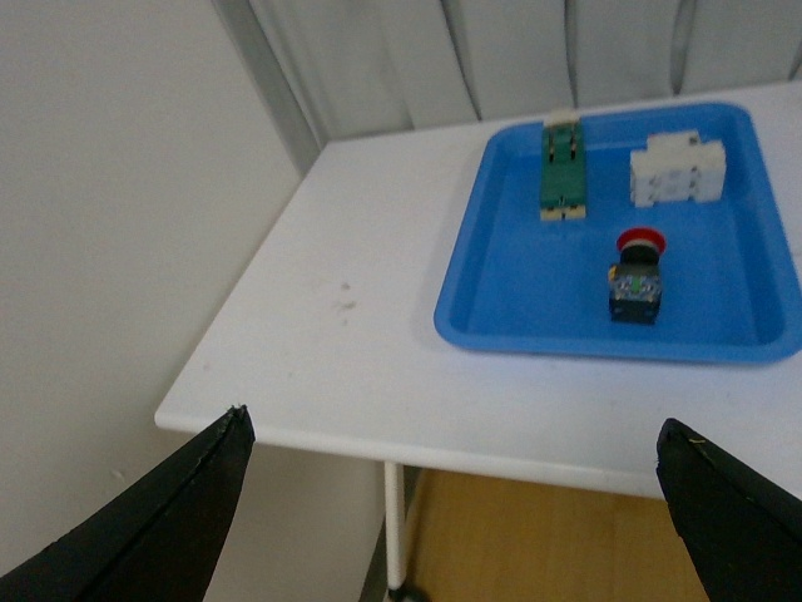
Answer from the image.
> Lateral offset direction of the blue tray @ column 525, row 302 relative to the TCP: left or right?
Right.
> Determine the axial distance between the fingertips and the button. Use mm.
269 mm.
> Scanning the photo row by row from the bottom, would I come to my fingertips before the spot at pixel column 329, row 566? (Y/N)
N.
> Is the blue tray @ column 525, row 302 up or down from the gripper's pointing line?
Down.
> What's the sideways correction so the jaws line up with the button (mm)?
176 mm right.
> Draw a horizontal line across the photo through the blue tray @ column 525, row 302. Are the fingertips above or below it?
Below.
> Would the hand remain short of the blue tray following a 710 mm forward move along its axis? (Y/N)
N.
